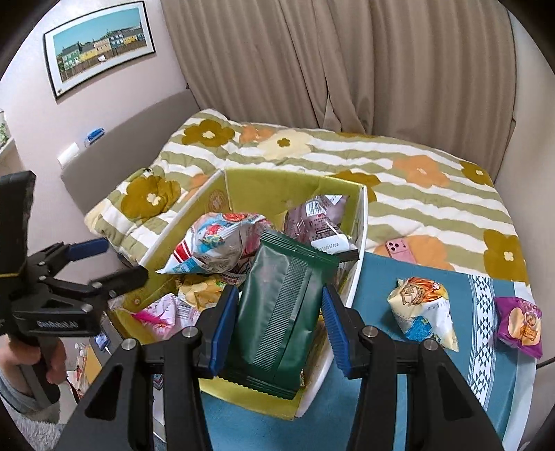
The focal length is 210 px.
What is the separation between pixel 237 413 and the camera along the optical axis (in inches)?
8.57

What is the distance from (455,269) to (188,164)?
3.856 ft

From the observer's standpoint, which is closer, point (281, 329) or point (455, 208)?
point (281, 329)

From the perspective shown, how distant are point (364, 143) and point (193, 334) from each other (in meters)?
1.13

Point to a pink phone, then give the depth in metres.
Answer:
[401,250], 0.562 metres

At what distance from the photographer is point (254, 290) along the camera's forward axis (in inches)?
4.86

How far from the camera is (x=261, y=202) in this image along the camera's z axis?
38.1 centimetres

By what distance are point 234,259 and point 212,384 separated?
150 millimetres

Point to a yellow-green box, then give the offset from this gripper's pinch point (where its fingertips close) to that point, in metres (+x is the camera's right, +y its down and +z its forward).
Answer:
(361,222), offset (0.105, -0.054, 0.124)

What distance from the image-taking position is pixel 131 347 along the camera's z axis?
64mm

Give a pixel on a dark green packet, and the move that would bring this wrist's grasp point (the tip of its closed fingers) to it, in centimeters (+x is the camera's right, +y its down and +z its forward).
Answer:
(278, 312), offset (0.0, 0.8, -1.1)

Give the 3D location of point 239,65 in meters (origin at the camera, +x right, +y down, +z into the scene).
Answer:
(-0.245, -1.115, 1.030)

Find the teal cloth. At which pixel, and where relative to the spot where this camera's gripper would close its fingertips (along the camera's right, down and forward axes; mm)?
(378, 284), offset (165, 42, 183)

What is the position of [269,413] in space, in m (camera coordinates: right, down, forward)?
(-0.006, 0.142, 0.127)

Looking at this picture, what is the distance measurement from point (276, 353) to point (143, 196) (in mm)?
964

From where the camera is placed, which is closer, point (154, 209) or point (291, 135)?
point (154, 209)

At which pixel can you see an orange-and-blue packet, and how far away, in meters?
(421, 312), 0.207 meters

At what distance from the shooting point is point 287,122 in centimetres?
129.5

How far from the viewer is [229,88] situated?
1172 mm

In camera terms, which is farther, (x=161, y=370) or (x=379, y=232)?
(x=379, y=232)

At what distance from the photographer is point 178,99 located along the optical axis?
3.717 ft

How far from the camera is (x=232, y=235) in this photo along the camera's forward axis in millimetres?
244

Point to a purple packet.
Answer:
[520, 326]
